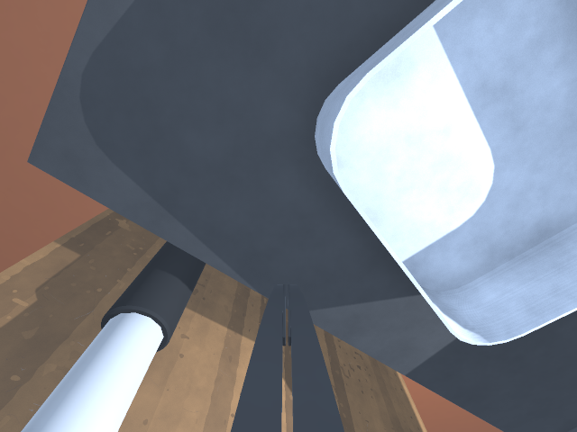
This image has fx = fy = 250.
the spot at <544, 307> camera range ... 26.8cm
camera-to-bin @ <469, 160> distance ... 27.1cm
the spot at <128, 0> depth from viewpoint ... 20.9cm
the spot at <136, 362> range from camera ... 27.7cm
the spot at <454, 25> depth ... 22.1cm
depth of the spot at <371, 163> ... 26.8cm
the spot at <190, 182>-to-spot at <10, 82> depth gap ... 63.7cm
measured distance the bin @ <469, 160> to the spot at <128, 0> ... 35.7cm
